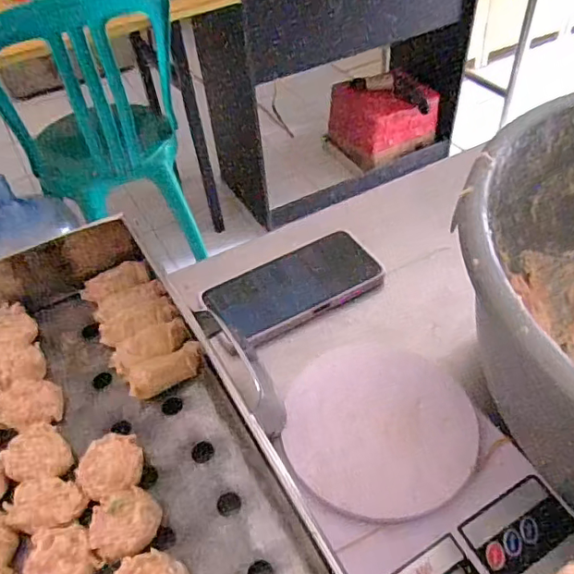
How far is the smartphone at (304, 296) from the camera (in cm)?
49.2
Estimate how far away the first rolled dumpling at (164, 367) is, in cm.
40.6
